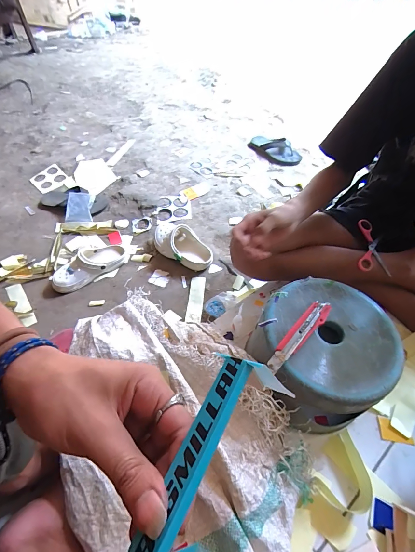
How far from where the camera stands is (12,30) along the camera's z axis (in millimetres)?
1659

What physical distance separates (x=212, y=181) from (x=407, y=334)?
858 millimetres

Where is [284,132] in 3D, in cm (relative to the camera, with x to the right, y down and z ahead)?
(40.0, -74.6, 146.2)

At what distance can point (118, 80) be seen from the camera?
1.629m

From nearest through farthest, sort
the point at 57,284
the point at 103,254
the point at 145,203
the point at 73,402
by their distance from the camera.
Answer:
1. the point at 73,402
2. the point at 57,284
3. the point at 103,254
4. the point at 145,203

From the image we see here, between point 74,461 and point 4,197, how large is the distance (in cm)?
111.4

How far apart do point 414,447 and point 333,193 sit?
0.536 m

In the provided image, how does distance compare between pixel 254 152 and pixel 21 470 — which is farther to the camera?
pixel 254 152

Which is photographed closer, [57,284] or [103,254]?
[57,284]

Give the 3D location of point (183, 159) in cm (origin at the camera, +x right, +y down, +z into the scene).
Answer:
(-10.7, -52.4, 126.1)

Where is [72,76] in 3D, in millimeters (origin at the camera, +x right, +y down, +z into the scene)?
(-748, -1106, 1556)

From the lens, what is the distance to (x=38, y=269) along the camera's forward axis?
3.025 feet

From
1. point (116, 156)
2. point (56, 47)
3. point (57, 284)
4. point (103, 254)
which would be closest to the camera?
point (57, 284)

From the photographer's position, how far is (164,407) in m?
0.181

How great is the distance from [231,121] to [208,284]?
1.049 meters

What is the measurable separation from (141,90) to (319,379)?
5.997ft

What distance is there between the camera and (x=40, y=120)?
4.558 ft

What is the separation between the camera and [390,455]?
50.2 centimetres

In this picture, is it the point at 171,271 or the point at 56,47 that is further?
the point at 56,47

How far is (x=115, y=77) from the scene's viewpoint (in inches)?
65.21

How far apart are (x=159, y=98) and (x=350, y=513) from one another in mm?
1889

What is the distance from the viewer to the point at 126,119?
146.4 cm

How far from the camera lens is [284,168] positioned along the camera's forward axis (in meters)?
1.232
